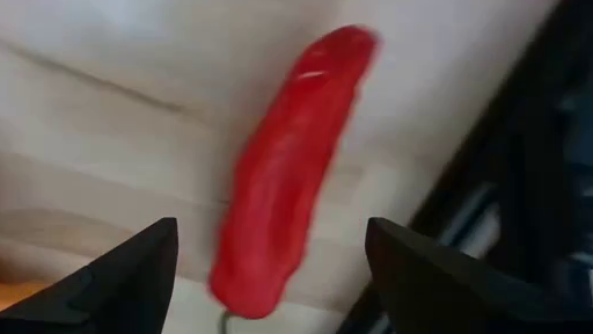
tool tip to the black frame rail seen at 526,200, distance please
a. 6.8 cm
b. 10.4 cm
c. 15.9 cm
d. 24.3 cm
-> b.
Find: distance between gripper tips and the red chili pepper seen at 290,176.
a. 1.9 cm
b. 3.6 cm
-> b.
